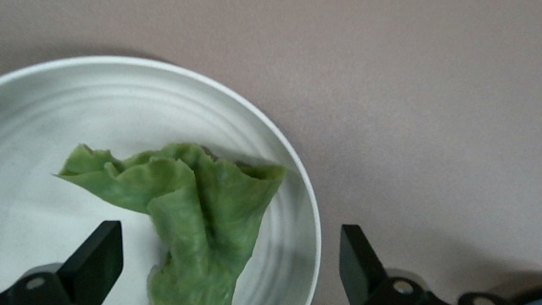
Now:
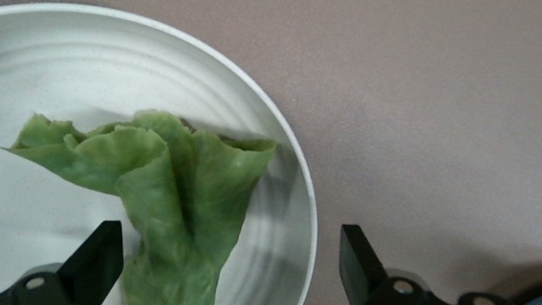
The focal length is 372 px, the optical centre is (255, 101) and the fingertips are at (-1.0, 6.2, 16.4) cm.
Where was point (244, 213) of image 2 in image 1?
[257, 230]
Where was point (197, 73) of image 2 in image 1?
[218, 109]
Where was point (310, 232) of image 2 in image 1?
[315, 235]
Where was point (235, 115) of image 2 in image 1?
[250, 143]
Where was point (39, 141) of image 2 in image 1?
[83, 168]
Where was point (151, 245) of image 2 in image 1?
[179, 258]
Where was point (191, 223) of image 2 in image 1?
[213, 239]
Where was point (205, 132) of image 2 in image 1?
[226, 161]
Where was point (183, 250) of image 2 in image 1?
[206, 262]
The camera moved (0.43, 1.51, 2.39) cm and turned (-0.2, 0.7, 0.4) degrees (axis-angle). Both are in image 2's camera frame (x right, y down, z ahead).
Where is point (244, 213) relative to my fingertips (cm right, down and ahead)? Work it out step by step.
Match in image 1: (257, 230)
Lens distortion: small
Corrected for the turn = (257, 230) rotated by (0.2, -0.7, -0.4) degrees = (253, 229)
Parallax in y = 229 - 213 = 16 px
Pixels from centre = 229 - 101 = 128 px
Depth = (focal length * move down - pixels from centre * move ahead) / parallax = (372 * 1.51 - 128 * 2.39) / 16 = (561.72 - 305.92) / 16 = 255.8 / 16 = 16.0 cm
Right of the camera = (x - centre x) * depth / focal length = (244 - 255) * 16.0 / 372 = -0.5 cm
Down from the camera = (y - centre y) * depth / focal length = (213 - 101) * 16.0 / 372 = 4.8 cm
Offset = (right, down, depth) - fingertips = (-0.5, 4.8, 16.0) - (-1.0, 6.2, 16.4) = (0.5, -1.4, -0.4) cm
If I closed now, would that point be between the fingertips? maybe
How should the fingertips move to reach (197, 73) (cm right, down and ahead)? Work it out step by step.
Match in image 1: (218, 109)
Lens distortion: small
Corrected for the turn = (218, 109) rotated by (0.2, -0.7, -0.4) degrees = (213, 108)
Parallax in y = 108 - 73 = 35 px
Pixels from centre = 108 - 101 = 7 px
Depth = (focal length * move down - pixels from centre * move ahead) / parallax = (372 * 1.51 - 7 * 2.39) / 35 = (561.72 - 16.73) / 35 = 544.99 / 35 = 15.6 cm
Right of the camera = (x - centre x) * depth / focal length = (197 - 255) * 15.6 / 372 = -2.4 cm
Down from the camera = (y - centre y) * depth / focal length = (73 - 101) * 15.6 / 372 = -1.2 cm
Offset = (right, down, depth) - fingertips = (-2.4, -1.2, 15.6) - (-1.0, 6.2, 16.4) = (-1.4, -7.4, -0.8) cm
If I closed now, would that point be between the fingertips? no
